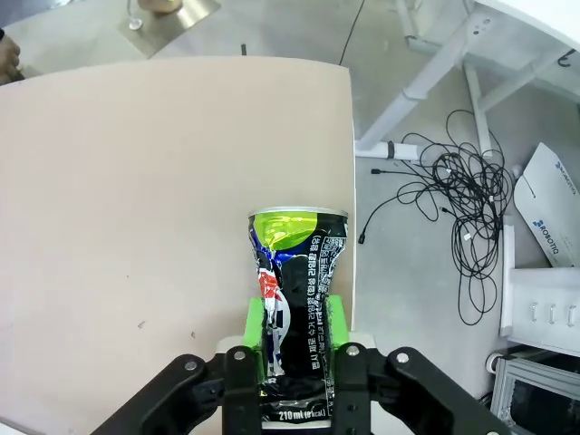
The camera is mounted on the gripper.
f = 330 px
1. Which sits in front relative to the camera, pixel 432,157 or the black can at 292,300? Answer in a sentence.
The black can at 292,300 is in front.
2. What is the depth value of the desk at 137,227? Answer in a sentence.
I'd estimate 18.7 centimetres.
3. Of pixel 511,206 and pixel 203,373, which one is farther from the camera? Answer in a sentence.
Pixel 511,206, it's more distant.
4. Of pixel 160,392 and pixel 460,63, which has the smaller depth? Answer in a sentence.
Pixel 160,392 is nearer the lens.
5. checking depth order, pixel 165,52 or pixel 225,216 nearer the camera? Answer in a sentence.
Pixel 225,216 is nearer.
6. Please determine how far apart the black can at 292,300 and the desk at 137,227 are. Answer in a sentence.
My estimate is 11.4 centimetres.
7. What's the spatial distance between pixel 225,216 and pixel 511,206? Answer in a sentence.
It's about 131.4 centimetres.
